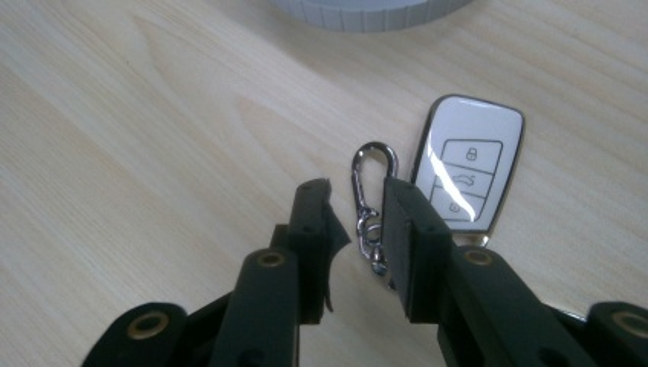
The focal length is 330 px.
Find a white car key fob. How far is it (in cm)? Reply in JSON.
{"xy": [471, 139], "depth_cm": 14.8}
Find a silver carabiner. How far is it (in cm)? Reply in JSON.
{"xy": [367, 227], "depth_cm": 15.6}
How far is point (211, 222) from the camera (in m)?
0.168
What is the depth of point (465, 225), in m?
0.144
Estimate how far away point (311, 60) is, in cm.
17.4
